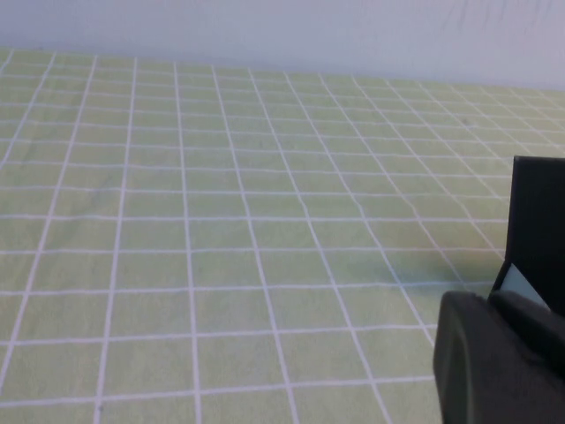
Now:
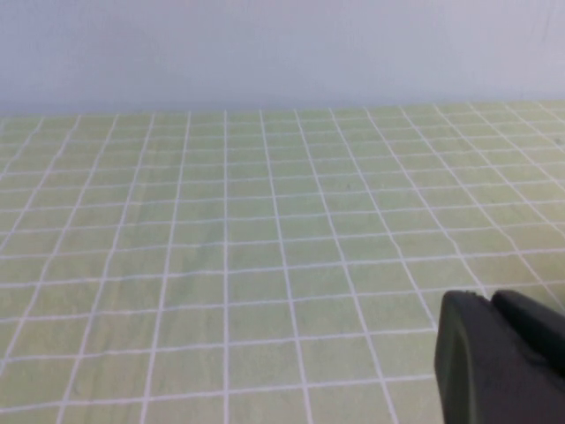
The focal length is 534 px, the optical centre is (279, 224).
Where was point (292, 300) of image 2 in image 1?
[190, 251]
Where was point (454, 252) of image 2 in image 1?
[358, 215]
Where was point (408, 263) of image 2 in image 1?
[313, 223]
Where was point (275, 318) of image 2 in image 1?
[170, 267]
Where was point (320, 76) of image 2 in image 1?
[241, 32]
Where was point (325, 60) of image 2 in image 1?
[246, 16]
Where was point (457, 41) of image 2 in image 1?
[379, 13]
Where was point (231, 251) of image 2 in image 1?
[128, 198]
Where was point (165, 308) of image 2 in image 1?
[45, 251]
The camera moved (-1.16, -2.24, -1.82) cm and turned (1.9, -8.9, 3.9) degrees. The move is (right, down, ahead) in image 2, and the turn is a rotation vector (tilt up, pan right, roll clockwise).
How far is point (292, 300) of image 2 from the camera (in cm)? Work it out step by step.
Same point in image 1: (190, 251)
Lens distortion: small
Without the rotation = (190, 251) rotated by (-1.9, 8.9, -3.9) degrees = (276, 271)
Shift in y = 271 - 300 = -29 px
Pixels from centre = 271 - 224 = 47 px
Depth = (focal length × move down - pixels from centre × move ahead) / shift = (534 × (-2.24) - 47 × (-1.82)) / (-29) = (-1196.16 - (-85.54)) / (-29) = -1110.62 / (-29) = 38.3 cm
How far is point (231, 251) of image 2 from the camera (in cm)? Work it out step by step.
Same point in image 1: (128, 198)
Lens distortion: small
Without the rotation = (128, 198) rotated by (-1.9, 8.9, -3.9) degrees = (214, 224)
Shift in y = 224 - 251 = -27 px
Pixels from centre = 224 - 224 = 0 px
Depth = (focal length × move down - pixels from centre × move ahead) / shift = (534 × (-2.24) - 0 × (-1.82)) / (-27) = (-1196.16 - 0) / (-27) = -1196.16 / (-27) = 44.3 cm
